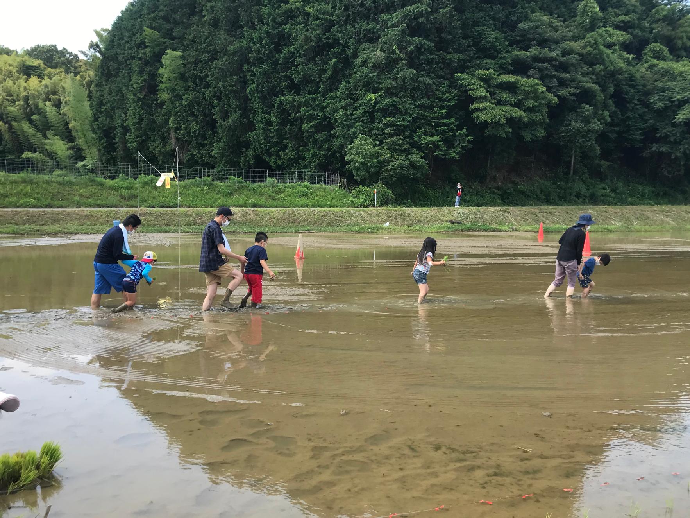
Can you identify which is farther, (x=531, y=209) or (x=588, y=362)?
(x=531, y=209)

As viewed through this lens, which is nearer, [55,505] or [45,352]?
[55,505]

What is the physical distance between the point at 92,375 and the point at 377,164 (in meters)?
31.1

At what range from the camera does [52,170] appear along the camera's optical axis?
43.2 metres

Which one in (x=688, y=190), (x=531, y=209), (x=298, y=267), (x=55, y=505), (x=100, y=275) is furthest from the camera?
(x=688, y=190)

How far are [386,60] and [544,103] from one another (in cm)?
1106

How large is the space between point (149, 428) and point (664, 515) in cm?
373

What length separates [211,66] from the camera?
44773mm

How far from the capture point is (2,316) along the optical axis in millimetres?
8854

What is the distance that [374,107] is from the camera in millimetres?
37186

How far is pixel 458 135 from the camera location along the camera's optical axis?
37908mm

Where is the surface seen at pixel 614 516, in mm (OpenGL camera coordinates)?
(1626, -1554, -3441)

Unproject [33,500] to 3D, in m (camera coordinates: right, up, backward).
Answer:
(-1.97, -1.52, -3.56)

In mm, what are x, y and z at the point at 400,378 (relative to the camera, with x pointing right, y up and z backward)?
(580, -1246, -5929)

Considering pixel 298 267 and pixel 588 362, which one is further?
pixel 298 267

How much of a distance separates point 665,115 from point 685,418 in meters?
47.7

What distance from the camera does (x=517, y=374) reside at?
20.0 feet

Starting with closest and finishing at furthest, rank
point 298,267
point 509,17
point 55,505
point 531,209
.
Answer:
point 55,505, point 298,267, point 531,209, point 509,17

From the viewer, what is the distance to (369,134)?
37207mm

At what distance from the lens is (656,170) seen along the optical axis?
1971 inches

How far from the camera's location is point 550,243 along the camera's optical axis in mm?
23474

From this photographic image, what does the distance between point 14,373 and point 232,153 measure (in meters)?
40.6

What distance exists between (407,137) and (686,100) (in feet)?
76.3
